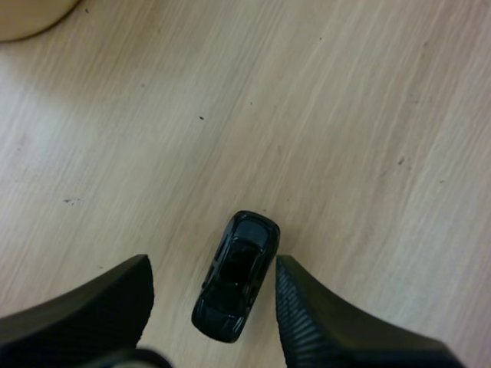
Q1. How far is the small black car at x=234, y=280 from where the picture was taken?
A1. About 14.6 cm.

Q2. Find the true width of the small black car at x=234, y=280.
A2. About 2.7 cm.

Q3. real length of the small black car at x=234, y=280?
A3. About 6.6 cm.

